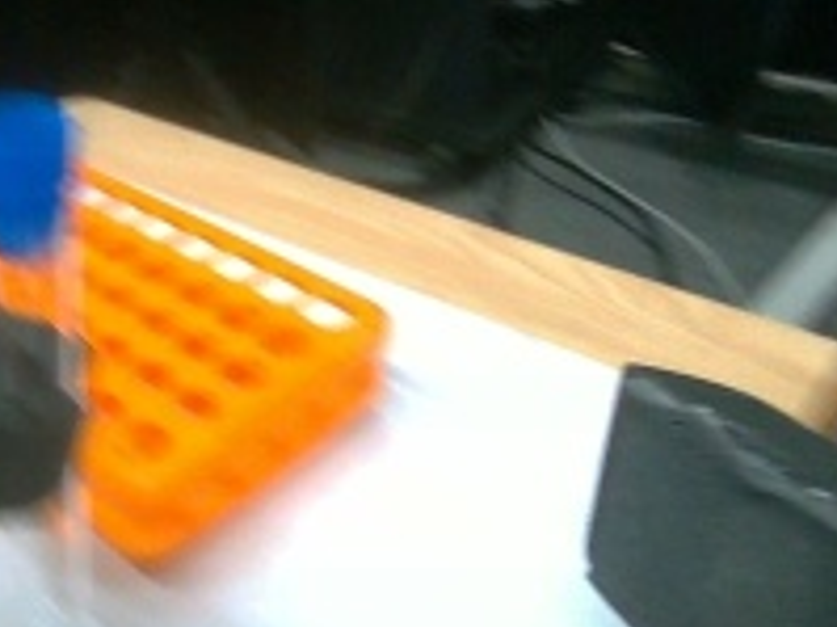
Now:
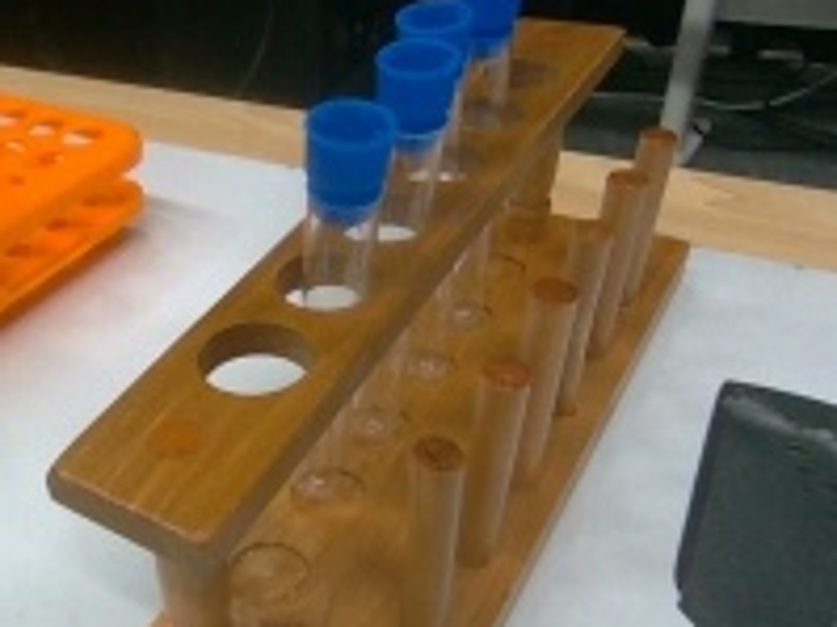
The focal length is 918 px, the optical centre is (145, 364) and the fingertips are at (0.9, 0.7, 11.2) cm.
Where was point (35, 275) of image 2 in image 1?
[264, 473]
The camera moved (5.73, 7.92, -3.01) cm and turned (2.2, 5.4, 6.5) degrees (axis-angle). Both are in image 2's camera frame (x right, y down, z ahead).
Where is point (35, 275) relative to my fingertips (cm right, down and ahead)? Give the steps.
Same point in image 1: (264, 473)
Lens distortion: small
Corrected for the turn = (264, 473) rotated by (-2.2, -5.4, -6.5) degrees = (191, 499)
Shift in y = 499 - 275 = 224 px
Pixels from centre = 499 - 364 = 135 px
Depth = (focal length * move down - pixels from centre * move ahead) / shift = (918 * 7.92 - 135 * (-3.01)) / 224 = (7270.56 - (-406.35)) / 224 = 7676.91 / 224 = 34.3 cm
Right of the camera = (x - centre x) * depth / focal length = (35 - 145) * 34.3 / 918 = -4.1 cm
Down from the camera = (y - centre y) * depth / focal length = (275 - 364) * 34.3 / 918 = -3.3 cm
From the fingertips = (right, down, depth) - fingertips = (-4.1, -3.3, 34.3) - (0.9, 0.7, 11.2) = (-5.0, -4.0, 23.1) cm
Would closing now pinch that exact spot? no
